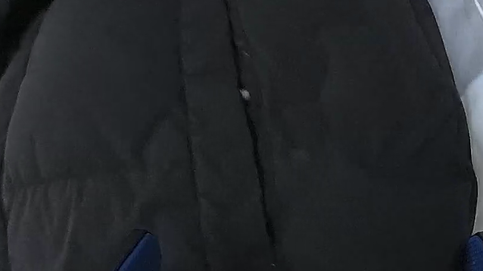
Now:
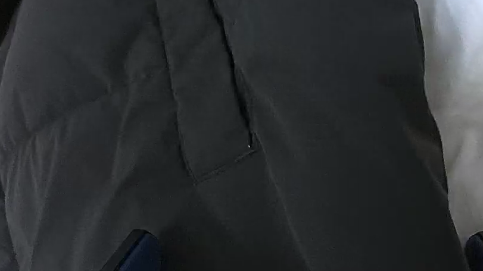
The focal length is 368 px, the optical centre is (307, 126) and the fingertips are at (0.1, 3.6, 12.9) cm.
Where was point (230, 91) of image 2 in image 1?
[258, 211]
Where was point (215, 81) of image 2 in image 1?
[244, 196]
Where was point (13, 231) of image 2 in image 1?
[14, 259]
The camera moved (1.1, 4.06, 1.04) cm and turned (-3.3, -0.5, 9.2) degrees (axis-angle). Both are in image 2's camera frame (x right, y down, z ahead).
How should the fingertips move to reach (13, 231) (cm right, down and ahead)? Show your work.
Same point in image 1: (14, 259)
Lens distortion: too large to triangulate
Estimated depth ≈ 17.3 cm
Right of the camera ≈ -19.1 cm
Down from the camera ≈ 6.8 cm
Offset = (right, down, depth) − fingertips = (-19.1, 6.8, 17.3) − (0.1, 3.6, 12.9) = (-19.2, 3.2, 4.4) cm
Is that point where the fingertips would close? no
